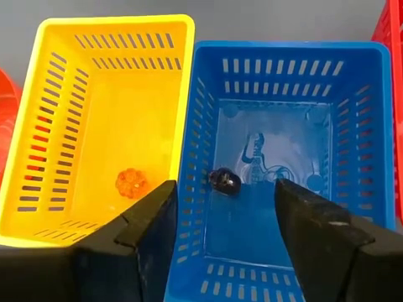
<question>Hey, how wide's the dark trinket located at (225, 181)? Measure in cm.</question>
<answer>1.6 cm.</answer>
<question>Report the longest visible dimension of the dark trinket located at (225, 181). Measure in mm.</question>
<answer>24 mm.</answer>
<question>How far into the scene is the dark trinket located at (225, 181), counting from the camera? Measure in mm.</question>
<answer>190 mm.</answer>
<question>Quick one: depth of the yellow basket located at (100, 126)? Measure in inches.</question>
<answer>9.1 in.</answer>
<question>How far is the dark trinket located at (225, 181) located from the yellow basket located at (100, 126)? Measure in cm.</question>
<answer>11.7 cm.</answer>
